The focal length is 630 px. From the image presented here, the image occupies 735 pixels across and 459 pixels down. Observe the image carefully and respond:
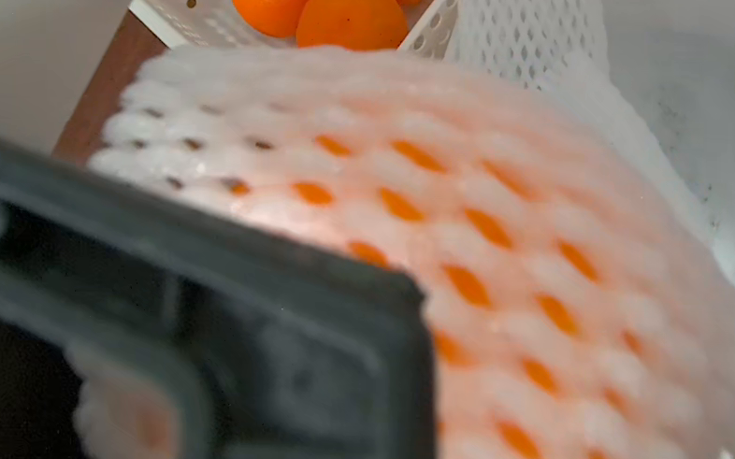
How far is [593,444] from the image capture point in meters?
0.07

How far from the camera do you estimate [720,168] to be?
0.30 m

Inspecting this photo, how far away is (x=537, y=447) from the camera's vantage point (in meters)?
0.07

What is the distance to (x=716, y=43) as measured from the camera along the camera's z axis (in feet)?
1.01
